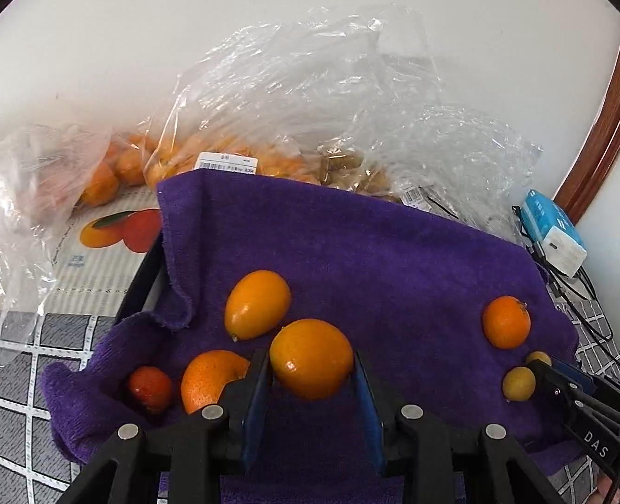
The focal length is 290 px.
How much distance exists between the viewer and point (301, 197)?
21.5 centimetres

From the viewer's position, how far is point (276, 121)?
0.254 metres

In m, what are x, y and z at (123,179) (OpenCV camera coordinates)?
(-0.180, -0.076, 0.230)

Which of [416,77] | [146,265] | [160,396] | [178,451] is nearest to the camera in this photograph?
[178,451]

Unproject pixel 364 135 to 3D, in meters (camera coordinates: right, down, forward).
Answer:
(0.055, -0.121, 0.276)

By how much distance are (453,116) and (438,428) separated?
0.304 m

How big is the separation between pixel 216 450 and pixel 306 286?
5.25 inches

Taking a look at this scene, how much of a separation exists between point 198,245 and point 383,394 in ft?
0.468

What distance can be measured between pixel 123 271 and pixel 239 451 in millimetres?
166

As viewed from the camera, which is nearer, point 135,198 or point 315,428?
point 315,428

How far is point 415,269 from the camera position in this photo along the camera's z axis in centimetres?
22.4

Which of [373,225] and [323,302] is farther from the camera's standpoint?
[373,225]

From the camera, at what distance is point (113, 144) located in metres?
0.212

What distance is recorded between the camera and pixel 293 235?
21.6 centimetres

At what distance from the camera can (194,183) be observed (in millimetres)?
193

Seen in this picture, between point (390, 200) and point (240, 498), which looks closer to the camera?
point (240, 498)

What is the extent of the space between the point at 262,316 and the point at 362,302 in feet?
0.245

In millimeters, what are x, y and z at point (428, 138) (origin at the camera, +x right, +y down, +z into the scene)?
(126, -125, 273)

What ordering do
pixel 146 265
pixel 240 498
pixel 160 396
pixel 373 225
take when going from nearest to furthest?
pixel 240 498, pixel 160 396, pixel 146 265, pixel 373 225

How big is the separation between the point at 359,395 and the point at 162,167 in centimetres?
23.9

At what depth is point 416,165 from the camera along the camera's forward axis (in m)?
0.264

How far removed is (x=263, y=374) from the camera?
0.093 m

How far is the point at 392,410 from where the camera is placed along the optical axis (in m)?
0.073
